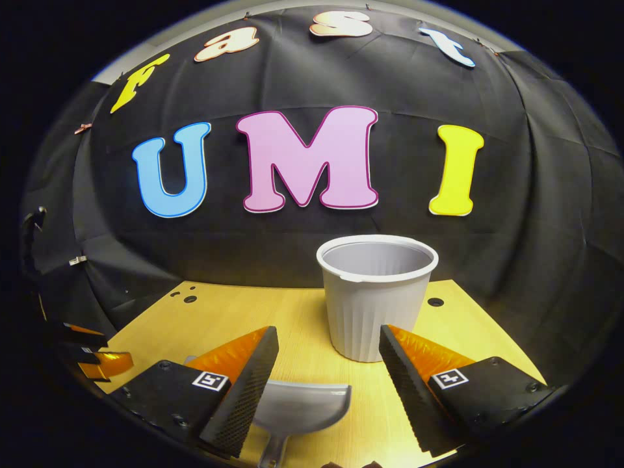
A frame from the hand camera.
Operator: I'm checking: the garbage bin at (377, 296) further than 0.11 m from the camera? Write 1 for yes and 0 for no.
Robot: 1
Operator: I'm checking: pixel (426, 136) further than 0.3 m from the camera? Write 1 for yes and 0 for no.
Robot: 1
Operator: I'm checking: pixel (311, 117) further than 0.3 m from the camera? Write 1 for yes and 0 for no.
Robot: 1
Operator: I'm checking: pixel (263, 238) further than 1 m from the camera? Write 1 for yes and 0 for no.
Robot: 0
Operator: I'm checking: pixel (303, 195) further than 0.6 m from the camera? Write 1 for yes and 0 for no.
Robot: 0
